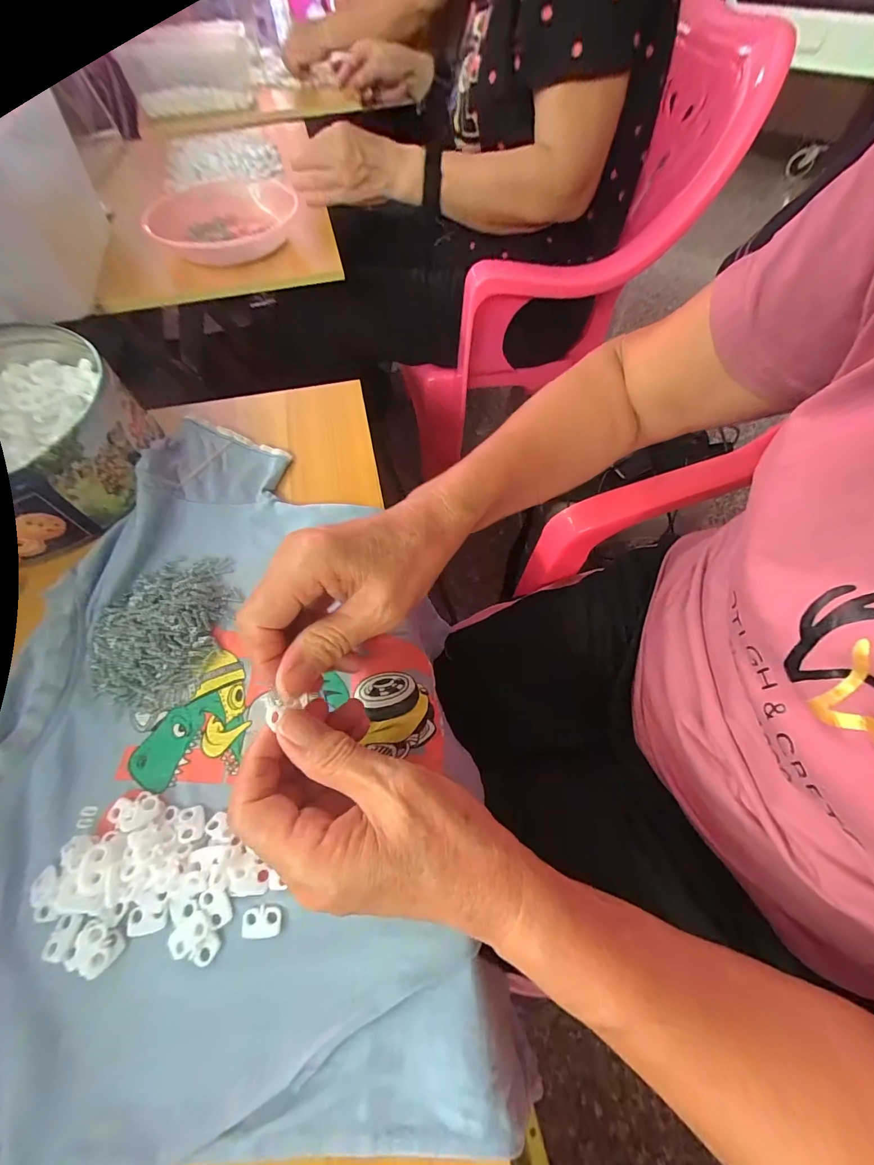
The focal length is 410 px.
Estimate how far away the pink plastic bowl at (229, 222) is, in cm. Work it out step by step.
Edges: (140, 224), (294, 218)
Physical size ≈ 21.0 cm
Size in pixels = √((294 − 140)² + (224 − 218)²) = 154 px
Depth = focal length × physical size ÷ size in pixels = 410 × 21.0 ÷ 154 = 55.9 cm
